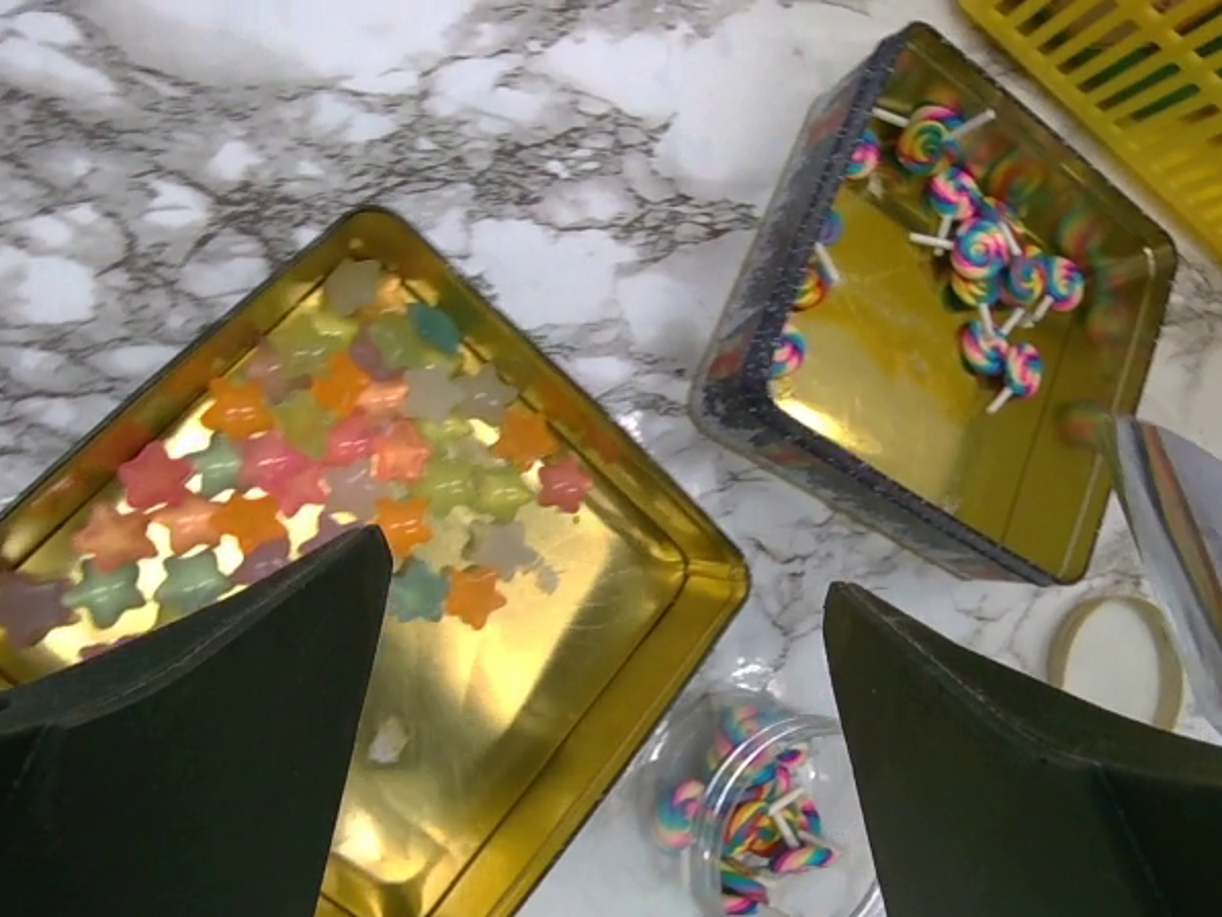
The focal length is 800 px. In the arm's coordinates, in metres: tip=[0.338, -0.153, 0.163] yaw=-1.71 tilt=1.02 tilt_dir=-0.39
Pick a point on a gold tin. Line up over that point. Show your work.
Gold tin: at (879, 428)
Spot straight below the gripper: (462, 592)
Gap right in the picture: about 0.179 m
Gap up in the picture: about 0.069 m
Picture right, in the arm's axes = (cos(yaw), sin(yaw)) = (cos(-1.71), sin(-1.71)) = (-0.139, -0.990)
Picture up, in the arm's axes = (-sin(yaw), cos(yaw)) = (0.990, -0.139)
Move = gap right * picture right + gap up * picture up = 0.179 * (-0.139, -0.990) + 0.069 * (0.990, -0.139) = (0.043, -0.187) m
New position = tip + move = (0.338, -0.153) + (0.043, -0.187) = (0.381, -0.340) m
Length of the move = sqrt(0.043^2 + (-0.187)^2) = 0.192 m
Lined up already (within 0.02 m)? 0.192 >= 0.02, so no
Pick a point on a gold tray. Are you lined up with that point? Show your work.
Gold tray: at (496, 731)
Spot straight below the gripper: (462, 592)
Gap right in the picture: about 0.013 m
Gap up in the picture: about -0.050 m
Picture right, in the arm's axes = (cos(yaw), sin(yaw)) = (cos(-1.71), sin(-1.71)) = (-0.139, -0.990)
Picture up, in the arm's axes = (-sin(yaw), cos(yaw)) = (0.990, -0.139)
Move = gap right * picture right + gap up * picture up = 0.013 * (-0.139, -0.990) + (-0.050) * (0.990, -0.139) = (-0.051, -0.006) m
New position = tip + move = (0.338, -0.153) + (-0.051, -0.006) = (0.287, -0.159) m
Length of the move = sqrt((-0.051)^2 + (-0.006)^2) = 0.051 m
Lined up (within 0.02 m)? 0.051 >= 0.02, so no
